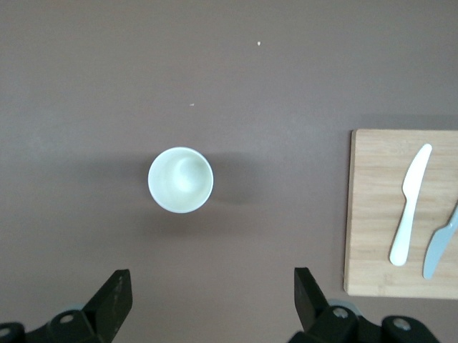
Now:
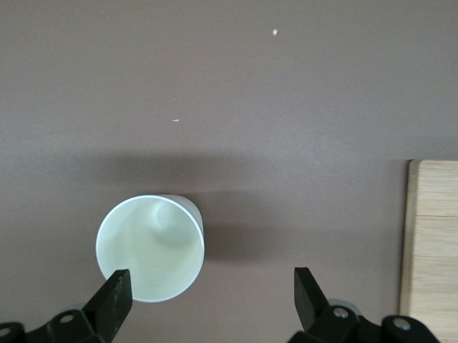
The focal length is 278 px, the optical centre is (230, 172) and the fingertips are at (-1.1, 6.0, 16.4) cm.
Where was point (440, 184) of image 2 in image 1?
[370, 145]
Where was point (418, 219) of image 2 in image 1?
[356, 168]
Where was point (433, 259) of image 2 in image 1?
[366, 196]
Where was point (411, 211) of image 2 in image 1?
[352, 164]
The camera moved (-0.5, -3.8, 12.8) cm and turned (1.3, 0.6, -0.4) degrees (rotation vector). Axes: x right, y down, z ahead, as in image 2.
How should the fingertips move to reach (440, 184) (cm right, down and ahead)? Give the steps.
Match in image 1: (370, 145)
Lens distortion: small
With the camera's turn undone = (370, 145) rotated by (-1.3, -0.6, 0.4) degrees = (366, 152)
Disparity in x = 366 - 440 = -74 px
Pixels from centre = 366 - 230 = 136 px
Depth = (focal length * move right - pixels from centre * move ahead) / disparity = (278 * (-0.5) - 136 * 12.8) / (-74) = (-139 - 1740.8) / (-74) = -1879.8 / (-74) = 25.4 cm
Right of the camera: about 19.4 cm
Down from the camera: about 1.1 cm
Offset = (right, down, depth) - fingertips = (19.4, 1.1, 25.4) - (-1.1, 6.0, 16.4) = (20.5, -4.9, 9.0) cm
Between the fingers? no
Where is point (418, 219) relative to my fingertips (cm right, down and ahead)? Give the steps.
Match in image 1: (356, 168)
Lens distortion: small
With the camera's turn undone = (356, 168) rotated by (-1.3, -0.6, 0.4) degrees = (353, 175)
Disparity in x = 353 - 418 = -65 px
Pixels from centre = 353 - 230 = 123 px
Depth = (focal length * move right - pixels from centre * move ahead) / disparity = (278 * (-0.5) - 123 * 12.8) / (-65) = (-139 - 1574.4) / (-65) = -1713.4 / (-65) = 26.4 cm
Right of the camera: about 18.1 cm
Down from the camera: about 4.5 cm
Offset = (right, down, depth) - fingertips = (18.1, 4.5, 26.4) - (-1.1, 6.0, 16.4) = (19.2, -1.5, 10.0) cm
Between the fingers? no
